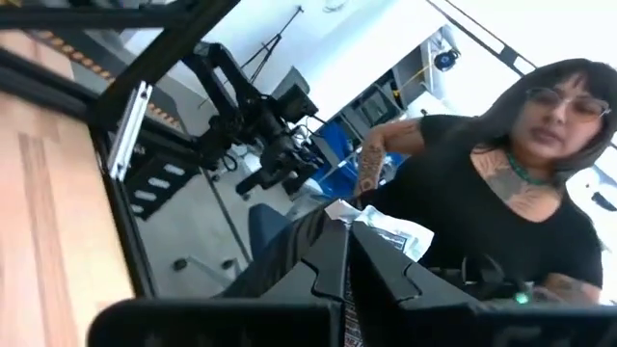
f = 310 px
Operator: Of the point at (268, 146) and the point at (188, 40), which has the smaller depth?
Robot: The point at (188, 40)
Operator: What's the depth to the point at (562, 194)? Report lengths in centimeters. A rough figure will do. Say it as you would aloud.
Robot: Sixty-five centimetres
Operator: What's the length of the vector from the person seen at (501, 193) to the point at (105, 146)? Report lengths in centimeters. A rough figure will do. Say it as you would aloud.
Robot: Seventy-four centimetres
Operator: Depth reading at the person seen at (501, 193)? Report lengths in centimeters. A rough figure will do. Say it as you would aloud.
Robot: Sixty-four centimetres
